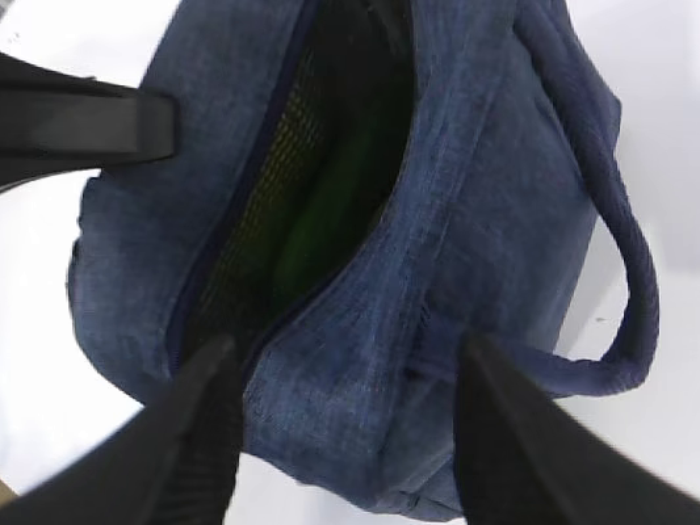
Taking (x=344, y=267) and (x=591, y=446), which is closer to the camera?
(x=591, y=446)

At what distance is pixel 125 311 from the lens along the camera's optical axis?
0.689ft

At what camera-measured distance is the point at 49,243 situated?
518 millimetres

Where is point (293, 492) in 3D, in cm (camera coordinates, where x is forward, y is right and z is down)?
(35.8, -3.1, 12.6)

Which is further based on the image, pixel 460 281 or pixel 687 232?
pixel 687 232

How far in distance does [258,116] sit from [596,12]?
0.262 m

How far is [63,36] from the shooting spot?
620mm

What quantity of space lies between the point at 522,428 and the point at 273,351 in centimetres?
10.1

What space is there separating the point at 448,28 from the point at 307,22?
0.057m

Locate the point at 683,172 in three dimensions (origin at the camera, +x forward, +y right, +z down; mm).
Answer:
(329, 170, -46)

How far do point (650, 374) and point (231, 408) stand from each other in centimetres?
25.2

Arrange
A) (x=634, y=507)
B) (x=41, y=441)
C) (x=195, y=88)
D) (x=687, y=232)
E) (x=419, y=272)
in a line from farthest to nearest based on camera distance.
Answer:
(x=41, y=441)
(x=687, y=232)
(x=195, y=88)
(x=419, y=272)
(x=634, y=507)

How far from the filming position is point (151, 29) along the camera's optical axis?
22.20 inches

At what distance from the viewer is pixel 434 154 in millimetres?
169

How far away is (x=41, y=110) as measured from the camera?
0.689 ft

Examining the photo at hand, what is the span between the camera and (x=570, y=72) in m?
0.204

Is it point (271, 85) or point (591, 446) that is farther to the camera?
point (271, 85)

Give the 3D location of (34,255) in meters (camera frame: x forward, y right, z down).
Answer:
(0.522, -0.253, -0.006)

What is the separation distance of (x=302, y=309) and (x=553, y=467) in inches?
4.55

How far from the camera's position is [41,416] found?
1.513ft

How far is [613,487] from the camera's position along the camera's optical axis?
72 mm

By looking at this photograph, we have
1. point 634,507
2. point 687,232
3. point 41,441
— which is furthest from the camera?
point 41,441
